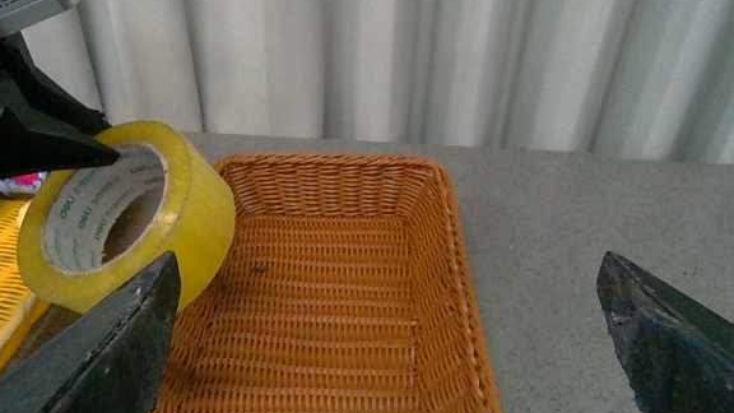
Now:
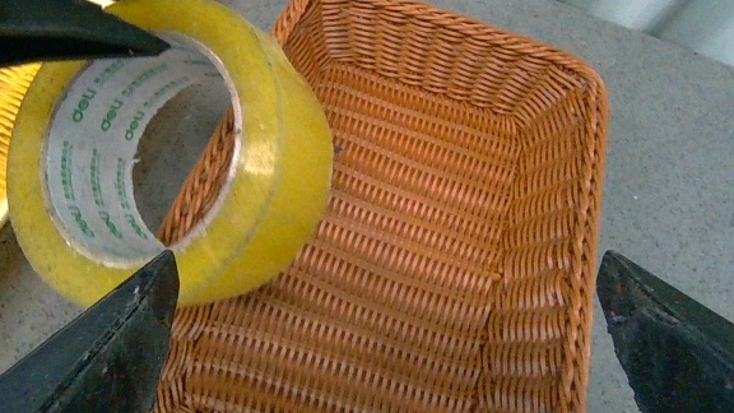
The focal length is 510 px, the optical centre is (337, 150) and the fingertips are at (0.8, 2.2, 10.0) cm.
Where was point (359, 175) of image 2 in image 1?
[286, 282]
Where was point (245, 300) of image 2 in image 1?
[207, 394]
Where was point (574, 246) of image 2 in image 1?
[452, 268]
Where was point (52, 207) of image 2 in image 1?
[51, 260]
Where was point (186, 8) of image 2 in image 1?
[127, 126]
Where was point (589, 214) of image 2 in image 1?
[456, 245]
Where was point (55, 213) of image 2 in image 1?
[53, 263]
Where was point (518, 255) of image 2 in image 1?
[423, 300]
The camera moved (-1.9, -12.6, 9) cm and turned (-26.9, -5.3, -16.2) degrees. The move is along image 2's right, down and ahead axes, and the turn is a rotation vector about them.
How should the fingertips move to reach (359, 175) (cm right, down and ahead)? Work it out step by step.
In image 1: (286, 282)
Lens distortion: small
Without the rotation = (286, 282) rotated by (26.9, 5.3, 16.2) degrees = (333, 28)
Shift in y = 28 − 175 = -147 px
Pixels from centre = 28 − 150 = -122 px
Depth = (focal length × move down − pixels from centre × move ahead) / shift = (510 × (-12.6) − (-122) × 9) / (-147) = (-6426 − (-1098)) / (-147) = -5328 / (-147) = 36.2 cm
Right of the camera = (x − centre x) × depth / focal length = (359 − 337) × 36.2 / 510 = 1.6 cm
Down from the camera = (y − centre y) × depth / focal length = (175 − 150) × 36.2 / 510 = 1.8 cm
From the fingertips = (right, down, depth) − fingertips = (1.6, 1.8, 36.2) − (0.8, 2.2, 10.0) = (0.8, -0.4, 26.2) cm
Would closing now pinch that exact spot? no
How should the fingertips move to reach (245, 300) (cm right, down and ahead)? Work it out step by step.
In image 1: (207, 394)
Lens distortion: small
Without the rotation = (207, 394) rotated by (26.9, 5.3, 16.2) degrees = (241, 105)
Shift in y = 105 − 300 = -195 px
Pixels from centre = 105 − 150 = -45 px
Depth = (focal length × move down − pixels from centre × move ahead) / shift = (510 × (-12.6) − (-45) × 9) / (-195) = (-6426 − (-405)) / (-195) = -6021 / (-195) = 30.9 cm
Right of the camera = (x − centre x) × depth / focal length = (245 − 337) × 30.9 / 510 = -5.6 cm
Down from the camera = (y − centre y) × depth / focal length = (300 − 150) × 30.9 / 510 = 9.1 cm
From the fingertips = (right, down, depth) − fingertips = (-5.6, 9.1, 30.9) − (0.8, 2.2, 10.0) = (-6.4, 6.9, 20.9) cm
Would closing now pinch that exact spot? no
